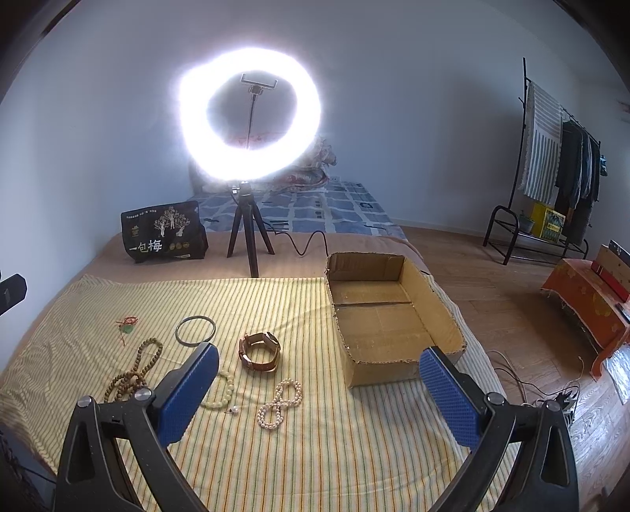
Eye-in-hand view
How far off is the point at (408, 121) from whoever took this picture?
I'd say 55.3 inches.
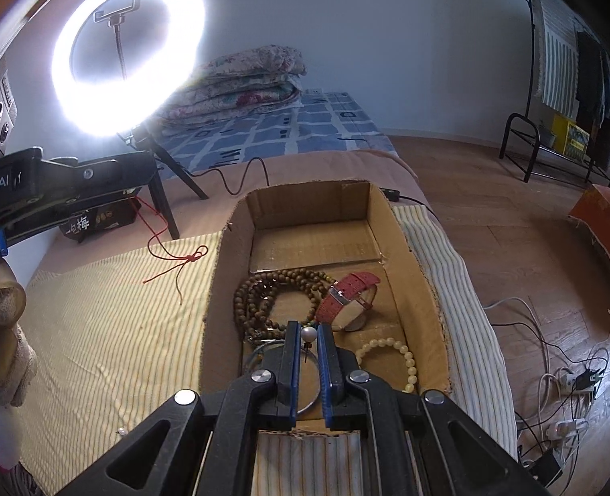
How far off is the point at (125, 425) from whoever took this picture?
I'd say 6.1 inches.
